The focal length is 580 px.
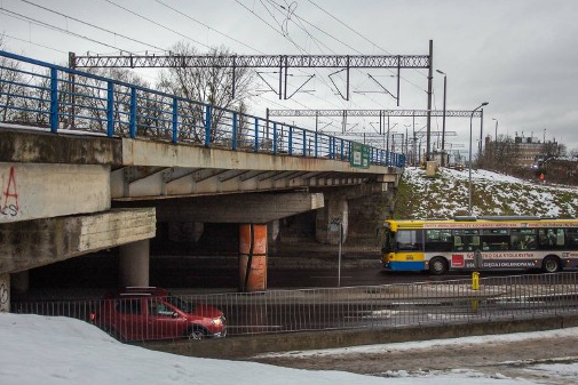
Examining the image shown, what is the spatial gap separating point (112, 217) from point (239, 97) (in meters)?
31.1

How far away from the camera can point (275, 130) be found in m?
18.7

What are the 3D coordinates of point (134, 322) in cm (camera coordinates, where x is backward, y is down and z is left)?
(-1359, 301, 356)

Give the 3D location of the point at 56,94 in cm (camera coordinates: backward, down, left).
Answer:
(-884, -147, 346)

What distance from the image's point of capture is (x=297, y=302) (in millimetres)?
17182

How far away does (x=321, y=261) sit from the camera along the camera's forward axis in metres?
32.8

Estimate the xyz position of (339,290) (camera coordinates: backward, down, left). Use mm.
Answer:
(-20701, 3526, -1808)

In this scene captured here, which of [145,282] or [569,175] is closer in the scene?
[145,282]

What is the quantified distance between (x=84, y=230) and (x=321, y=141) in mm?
17261

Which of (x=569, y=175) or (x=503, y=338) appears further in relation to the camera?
(x=569, y=175)

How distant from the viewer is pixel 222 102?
39.7 m

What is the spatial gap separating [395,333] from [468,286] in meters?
5.18

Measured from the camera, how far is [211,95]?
3771 centimetres

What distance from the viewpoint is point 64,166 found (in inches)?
359

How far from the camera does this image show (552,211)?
44.7 meters

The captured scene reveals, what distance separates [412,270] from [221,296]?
11547 millimetres

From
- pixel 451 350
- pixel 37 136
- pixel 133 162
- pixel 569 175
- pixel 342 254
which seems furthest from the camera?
pixel 569 175

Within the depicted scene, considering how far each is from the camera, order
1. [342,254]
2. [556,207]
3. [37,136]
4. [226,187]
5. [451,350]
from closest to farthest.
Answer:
1. [37,136]
2. [451,350]
3. [226,187]
4. [342,254]
5. [556,207]

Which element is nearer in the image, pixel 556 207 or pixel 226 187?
pixel 226 187

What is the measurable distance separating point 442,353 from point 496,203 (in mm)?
35014

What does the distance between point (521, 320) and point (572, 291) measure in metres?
2.67

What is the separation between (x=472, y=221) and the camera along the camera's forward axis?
27.1m

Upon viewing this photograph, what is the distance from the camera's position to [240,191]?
18.3 m
